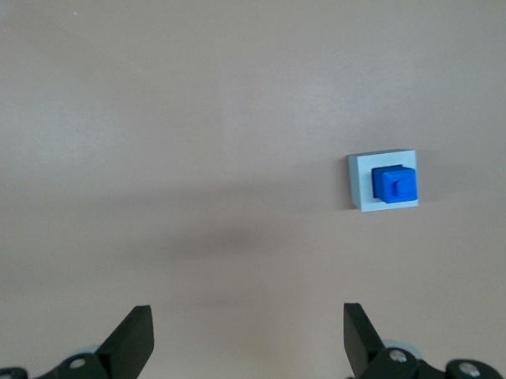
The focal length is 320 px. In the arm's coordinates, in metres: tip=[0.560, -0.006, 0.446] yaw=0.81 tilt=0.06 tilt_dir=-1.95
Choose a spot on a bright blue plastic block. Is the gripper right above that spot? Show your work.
Bright blue plastic block: at (395, 181)
Going straight down, the gripper lands at: (279, 183)
Gap right in the image ~ 0.169 m
Gap up in the image ~ 0.018 m
Image right, in the arm's axes = (cos(yaw), sin(yaw)) = (cos(0.81), sin(0.81)) = (0.689, 0.724)
Image up, in the arm's axes = (-sin(yaw), cos(yaw)) = (-0.724, 0.689)
Move = gap right * image right + gap up * image up = 0.169 * (0.689, 0.724) + 0.018 * (-0.724, 0.689) = (0.103, 0.135) m
New position = tip + move = (0.560, -0.006) + (0.103, 0.135) = (0.663, 0.129) m
Length of the move = sqrt(0.103**2 + 0.135**2) = 0.170 m
Lined up (within 0.02 m)? 0.170 >= 0.02, so no
